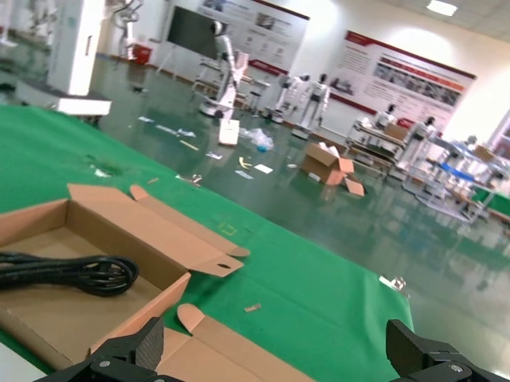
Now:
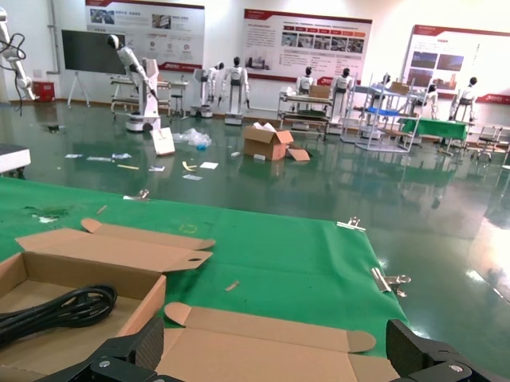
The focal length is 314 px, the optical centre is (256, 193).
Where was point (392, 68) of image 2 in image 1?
[481, 131]
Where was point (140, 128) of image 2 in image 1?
[212, 113]
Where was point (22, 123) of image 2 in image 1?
[114, 77]
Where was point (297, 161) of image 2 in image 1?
[350, 193]
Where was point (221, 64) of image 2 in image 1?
[307, 76]
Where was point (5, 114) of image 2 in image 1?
[103, 64]
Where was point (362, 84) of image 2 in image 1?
[443, 138]
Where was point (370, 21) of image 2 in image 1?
[474, 77]
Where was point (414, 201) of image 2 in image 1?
[459, 275]
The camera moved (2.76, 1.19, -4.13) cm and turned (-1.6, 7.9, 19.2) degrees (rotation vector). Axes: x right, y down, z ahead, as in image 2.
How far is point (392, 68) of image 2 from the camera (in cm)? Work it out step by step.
In image 1: (481, 131)
Lens distortion: small
Without the rotation = (481, 131) rotated by (1.6, -7.9, -19.2) degrees = (392, 68)
Shift in x = 392 − 392 = 0 px, too small to triangulate
Depth by eye ≈ 615.6 cm
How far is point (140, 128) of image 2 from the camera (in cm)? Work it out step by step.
In image 1: (212, 113)
Lens distortion: small
Without the rotation = (212, 113) rotated by (1.6, -7.9, -19.2) degrees = (140, 128)
Shift in x = 140 − 140 = 0 px, too small to triangulate
Depth by eye ≈ 548.4 cm
